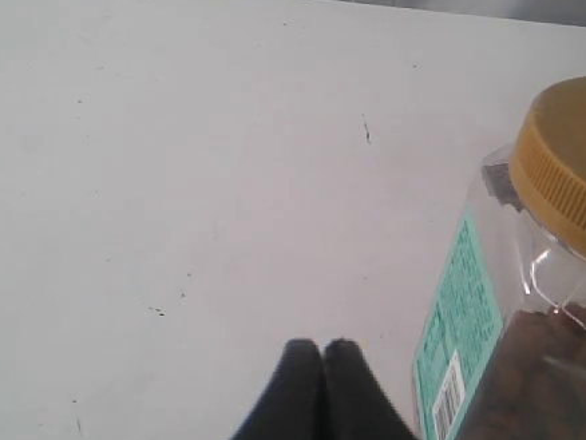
Query: Report the point-to-point distance between the surface at (150,118) and the surface at (165,90). [cm]
Result: 4.4 centimetres
Query: Using depth, how far is the surface at (189,162) from the surface at (483,218) in cm?
Result: 24.8 centimetres
Query: Taking 20 centimetres as the threshold, is the surface at (23,322) beyond it from the camera? Answer yes or no.
Result: yes
Query: Quick one: depth of the surface at (165,90) in cm?
Result: 50.0 centimetres
Query: Do you think the surface at (155,332) or the surface at (189,162) is closer to the camera?
Result: the surface at (155,332)
Query: Between the surface at (150,118) and the surface at (507,31), what's closest to the camera?
Result: the surface at (150,118)
Query: I'd like to know the distance between the surface at (507,31) and the surface at (155,332). [cm]
Result: 52.4 centimetres
Query: From the camera, how far is the surface at (483,218) in cm?
Result: 22.2 centimetres
